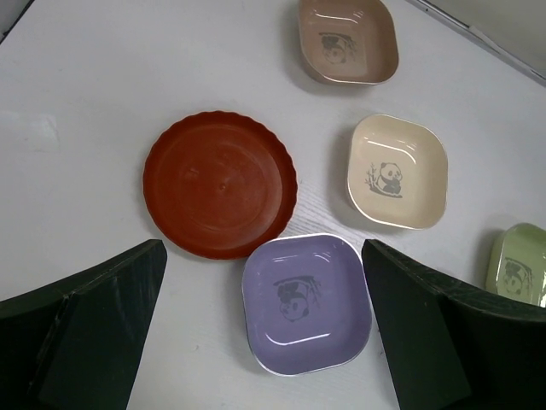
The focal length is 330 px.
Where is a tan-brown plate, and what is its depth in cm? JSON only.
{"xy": [347, 38], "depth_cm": 47.4}
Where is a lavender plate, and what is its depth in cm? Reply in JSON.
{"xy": [308, 312], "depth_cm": 39.0}
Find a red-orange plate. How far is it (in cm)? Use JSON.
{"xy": [220, 185], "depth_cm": 38.8}
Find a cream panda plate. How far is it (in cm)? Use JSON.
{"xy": [397, 179], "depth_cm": 45.6}
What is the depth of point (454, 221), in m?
0.469
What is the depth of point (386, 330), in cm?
12.4
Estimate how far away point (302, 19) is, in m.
0.448
